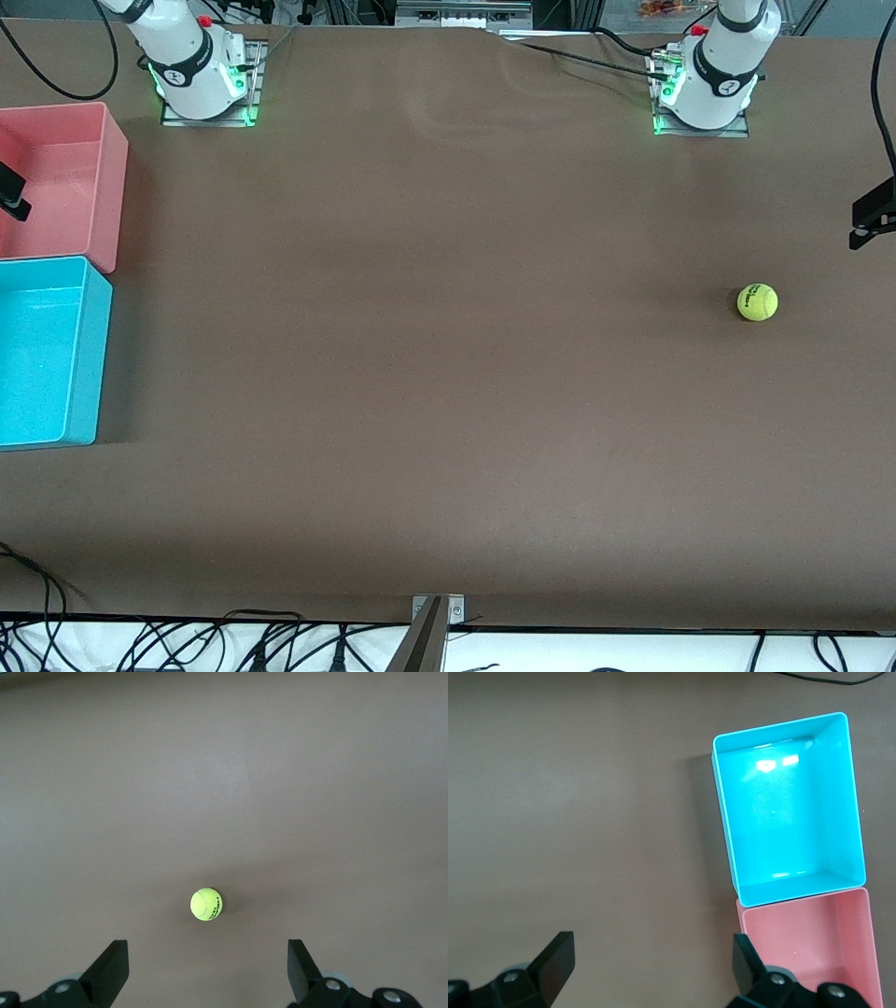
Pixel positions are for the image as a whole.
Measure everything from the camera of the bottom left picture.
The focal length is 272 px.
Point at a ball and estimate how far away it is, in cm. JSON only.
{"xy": [206, 905], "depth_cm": 54.2}
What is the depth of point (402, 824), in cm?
55.7
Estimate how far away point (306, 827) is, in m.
0.563
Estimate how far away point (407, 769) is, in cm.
54.4
